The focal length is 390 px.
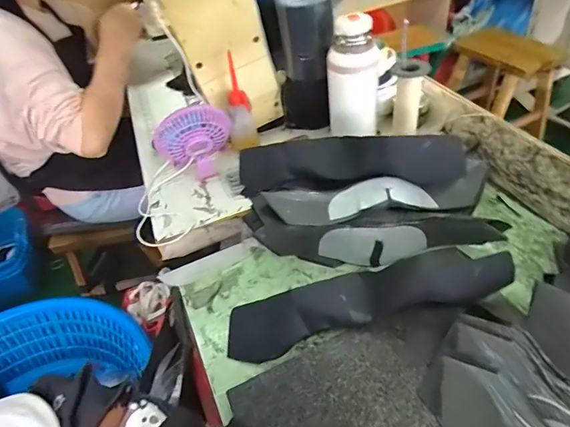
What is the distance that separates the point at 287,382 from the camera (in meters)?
0.414

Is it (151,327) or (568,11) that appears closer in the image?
(151,327)

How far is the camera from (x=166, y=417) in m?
0.324

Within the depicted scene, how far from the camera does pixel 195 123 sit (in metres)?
0.623

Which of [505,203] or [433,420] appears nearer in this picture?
[433,420]

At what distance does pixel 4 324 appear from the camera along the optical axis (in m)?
0.772

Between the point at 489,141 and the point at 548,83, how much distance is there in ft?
4.441

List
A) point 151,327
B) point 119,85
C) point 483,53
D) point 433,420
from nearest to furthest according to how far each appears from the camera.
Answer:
point 433,420
point 151,327
point 119,85
point 483,53

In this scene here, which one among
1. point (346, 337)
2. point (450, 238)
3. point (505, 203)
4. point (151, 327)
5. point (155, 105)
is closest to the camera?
point (346, 337)

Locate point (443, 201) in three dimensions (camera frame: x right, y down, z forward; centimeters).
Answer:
(23.1, -1.8, 56.2)

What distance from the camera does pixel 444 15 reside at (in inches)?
84.74

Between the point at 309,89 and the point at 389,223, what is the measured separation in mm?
333

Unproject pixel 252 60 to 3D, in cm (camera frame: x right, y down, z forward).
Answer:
(-5.5, -26.2, 65.9)

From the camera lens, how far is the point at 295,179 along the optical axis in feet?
1.955

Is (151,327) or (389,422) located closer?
(389,422)

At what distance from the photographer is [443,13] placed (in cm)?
214.3

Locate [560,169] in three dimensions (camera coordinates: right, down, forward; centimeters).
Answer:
(37.2, -6.0, 51.9)

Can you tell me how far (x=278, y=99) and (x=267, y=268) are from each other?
341mm

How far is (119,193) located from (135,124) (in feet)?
0.645

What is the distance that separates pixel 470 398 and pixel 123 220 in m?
0.962

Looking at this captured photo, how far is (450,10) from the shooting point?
2.135 m

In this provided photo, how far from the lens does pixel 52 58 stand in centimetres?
73.6

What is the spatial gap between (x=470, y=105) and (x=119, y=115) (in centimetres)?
76.0
